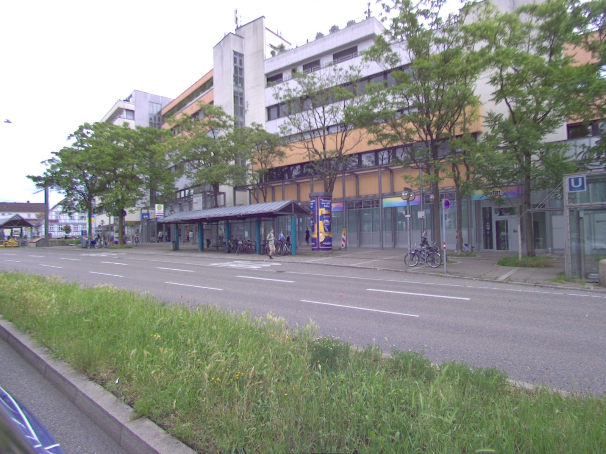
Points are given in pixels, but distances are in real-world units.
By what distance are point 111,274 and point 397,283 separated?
11.7m

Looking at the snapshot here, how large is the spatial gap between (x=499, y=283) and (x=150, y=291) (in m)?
11.2

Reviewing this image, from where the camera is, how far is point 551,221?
2421cm

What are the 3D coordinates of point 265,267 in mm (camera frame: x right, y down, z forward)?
(-1987, 2115, 20554)

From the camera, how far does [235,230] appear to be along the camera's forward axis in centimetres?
3955

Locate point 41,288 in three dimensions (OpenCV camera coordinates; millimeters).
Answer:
(-5127, 1168, 7695)

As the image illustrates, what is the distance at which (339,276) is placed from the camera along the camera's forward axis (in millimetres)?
15819

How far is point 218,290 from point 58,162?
3852 cm

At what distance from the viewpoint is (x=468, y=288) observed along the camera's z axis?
11.6 metres

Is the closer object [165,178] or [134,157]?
[134,157]

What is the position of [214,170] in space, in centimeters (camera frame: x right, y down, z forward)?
(-725, -457, 3164)

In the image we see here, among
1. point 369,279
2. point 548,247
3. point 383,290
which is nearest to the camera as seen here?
point 383,290

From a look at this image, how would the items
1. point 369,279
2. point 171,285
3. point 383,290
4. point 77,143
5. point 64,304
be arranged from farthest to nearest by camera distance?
point 77,143, point 369,279, point 171,285, point 383,290, point 64,304

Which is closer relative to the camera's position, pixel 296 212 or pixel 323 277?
pixel 323 277

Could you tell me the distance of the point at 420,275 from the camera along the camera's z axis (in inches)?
612

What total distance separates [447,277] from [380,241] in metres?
14.8

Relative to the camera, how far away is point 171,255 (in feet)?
98.1

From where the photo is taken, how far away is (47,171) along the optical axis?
1436 inches

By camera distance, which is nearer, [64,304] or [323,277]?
[64,304]

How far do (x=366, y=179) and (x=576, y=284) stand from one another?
22622 millimetres

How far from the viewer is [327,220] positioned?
2522cm

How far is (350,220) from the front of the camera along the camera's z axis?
3393 centimetres

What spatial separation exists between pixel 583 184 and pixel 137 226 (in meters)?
61.5
